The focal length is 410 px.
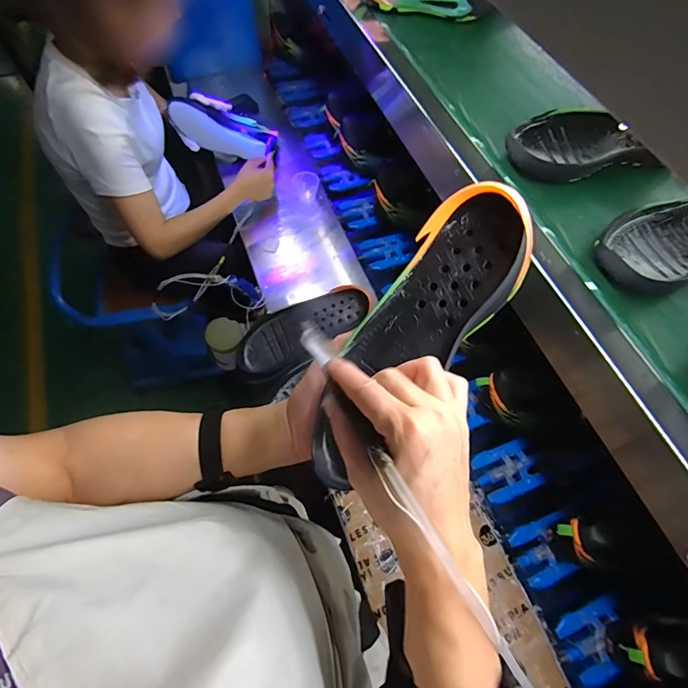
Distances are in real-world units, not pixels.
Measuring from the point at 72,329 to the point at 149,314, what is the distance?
2.392 feet

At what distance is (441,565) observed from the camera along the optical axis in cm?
24.2

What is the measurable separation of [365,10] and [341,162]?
425 millimetres

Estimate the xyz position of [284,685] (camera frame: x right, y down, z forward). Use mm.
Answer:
(-35, 200, 238)

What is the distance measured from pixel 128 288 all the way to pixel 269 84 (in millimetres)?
860

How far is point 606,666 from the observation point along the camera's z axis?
66.5cm

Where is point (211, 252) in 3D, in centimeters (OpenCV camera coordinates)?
(-37.2, -25.6, 114.2)

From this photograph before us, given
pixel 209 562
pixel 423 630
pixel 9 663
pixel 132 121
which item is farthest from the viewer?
pixel 132 121

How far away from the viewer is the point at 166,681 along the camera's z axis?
199 millimetres

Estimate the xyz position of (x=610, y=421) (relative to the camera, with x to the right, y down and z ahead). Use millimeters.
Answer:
(528, 153, 803)

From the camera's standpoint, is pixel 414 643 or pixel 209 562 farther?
pixel 209 562

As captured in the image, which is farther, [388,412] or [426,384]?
[426,384]

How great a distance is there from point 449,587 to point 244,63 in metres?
1.550

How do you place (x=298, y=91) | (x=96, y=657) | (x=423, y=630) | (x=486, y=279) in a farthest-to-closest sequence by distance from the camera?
(x=298, y=91), (x=486, y=279), (x=423, y=630), (x=96, y=657)

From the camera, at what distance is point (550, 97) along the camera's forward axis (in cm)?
65.4

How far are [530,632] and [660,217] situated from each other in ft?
2.081

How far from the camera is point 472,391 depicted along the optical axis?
83.9 centimetres

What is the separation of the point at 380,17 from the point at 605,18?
0.492m

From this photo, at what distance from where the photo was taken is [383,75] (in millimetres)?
1134

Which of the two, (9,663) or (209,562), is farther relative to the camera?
(209,562)

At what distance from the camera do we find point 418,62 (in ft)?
2.130

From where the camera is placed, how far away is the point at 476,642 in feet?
0.796

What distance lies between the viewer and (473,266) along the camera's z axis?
34.9 centimetres
